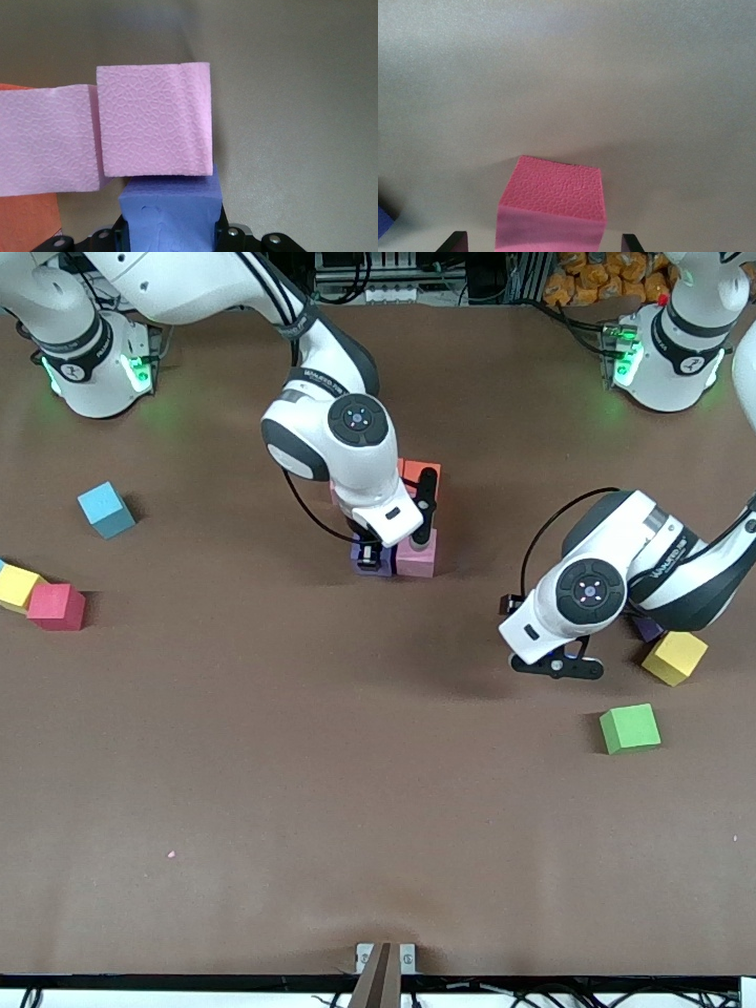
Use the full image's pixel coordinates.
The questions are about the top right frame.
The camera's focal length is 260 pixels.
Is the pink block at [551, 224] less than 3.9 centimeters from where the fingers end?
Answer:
yes
